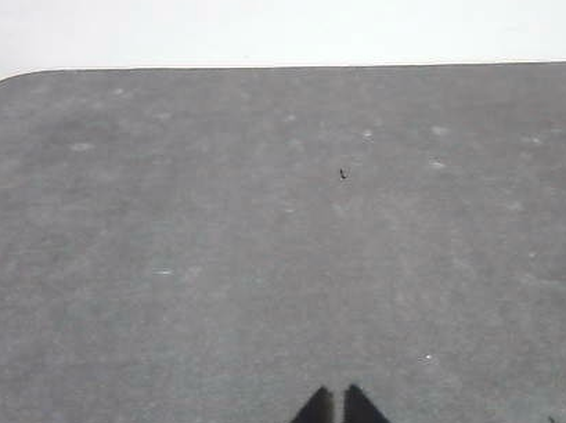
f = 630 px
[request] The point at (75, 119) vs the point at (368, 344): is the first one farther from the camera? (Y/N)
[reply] Y
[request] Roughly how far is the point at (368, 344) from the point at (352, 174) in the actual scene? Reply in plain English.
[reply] I get 194mm.
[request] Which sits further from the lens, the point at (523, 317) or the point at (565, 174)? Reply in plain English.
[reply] The point at (565, 174), by depth.
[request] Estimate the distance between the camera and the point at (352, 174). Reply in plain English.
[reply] Its depth is about 476mm.
